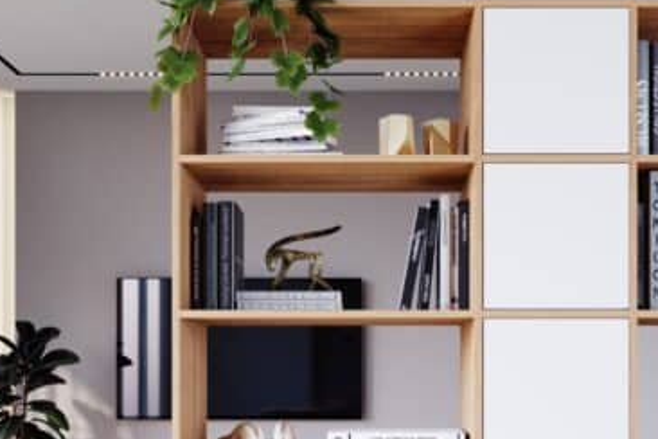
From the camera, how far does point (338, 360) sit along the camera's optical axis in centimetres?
779

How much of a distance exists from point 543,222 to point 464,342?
0.44 meters

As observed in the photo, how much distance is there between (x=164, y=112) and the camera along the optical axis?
7844mm

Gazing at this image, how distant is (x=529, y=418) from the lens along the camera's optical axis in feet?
9.03

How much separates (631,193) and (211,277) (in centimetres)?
93

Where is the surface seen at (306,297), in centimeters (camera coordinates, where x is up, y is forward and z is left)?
(-17, 288, 5)

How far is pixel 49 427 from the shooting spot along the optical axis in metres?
7.55

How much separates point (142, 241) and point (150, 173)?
412 millimetres

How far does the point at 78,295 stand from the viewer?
7.86m

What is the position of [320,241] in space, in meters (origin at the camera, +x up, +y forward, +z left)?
(-0.13, 7.79, 0.05)

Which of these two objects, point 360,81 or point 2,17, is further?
point 360,81

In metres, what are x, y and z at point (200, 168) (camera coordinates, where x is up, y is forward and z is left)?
(0.11, 2.90, 0.29)

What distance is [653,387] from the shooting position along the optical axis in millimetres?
7759

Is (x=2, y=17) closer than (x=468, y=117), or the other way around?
(x=468, y=117)

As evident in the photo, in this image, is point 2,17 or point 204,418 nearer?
point 204,418

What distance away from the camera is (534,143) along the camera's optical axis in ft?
9.13

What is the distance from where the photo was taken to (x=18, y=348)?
23.8 ft

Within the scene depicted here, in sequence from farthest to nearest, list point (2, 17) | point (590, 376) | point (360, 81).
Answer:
1. point (360, 81)
2. point (2, 17)
3. point (590, 376)

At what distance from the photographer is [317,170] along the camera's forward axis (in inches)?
116

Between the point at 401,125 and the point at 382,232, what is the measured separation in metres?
4.91

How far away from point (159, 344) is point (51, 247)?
34.7 inches

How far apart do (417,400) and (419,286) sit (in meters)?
4.98

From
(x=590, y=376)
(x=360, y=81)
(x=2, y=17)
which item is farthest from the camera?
(x=360, y=81)
